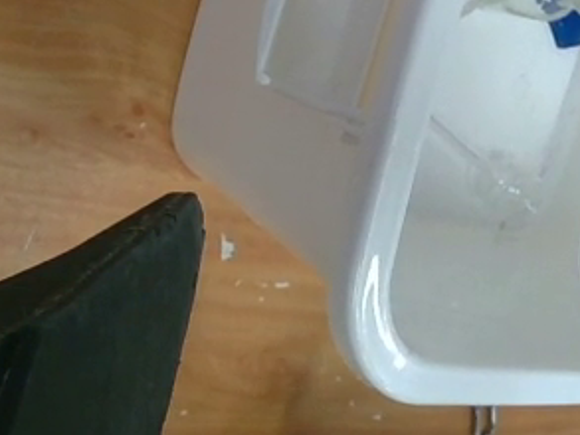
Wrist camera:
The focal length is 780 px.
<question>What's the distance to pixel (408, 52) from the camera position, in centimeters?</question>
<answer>19.0</answer>
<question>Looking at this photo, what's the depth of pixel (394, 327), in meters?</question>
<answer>0.213</answer>
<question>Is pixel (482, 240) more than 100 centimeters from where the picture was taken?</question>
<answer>No</answer>
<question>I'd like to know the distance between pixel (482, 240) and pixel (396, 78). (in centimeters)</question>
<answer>31.8</answer>
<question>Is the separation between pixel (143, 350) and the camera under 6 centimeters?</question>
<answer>No</answer>
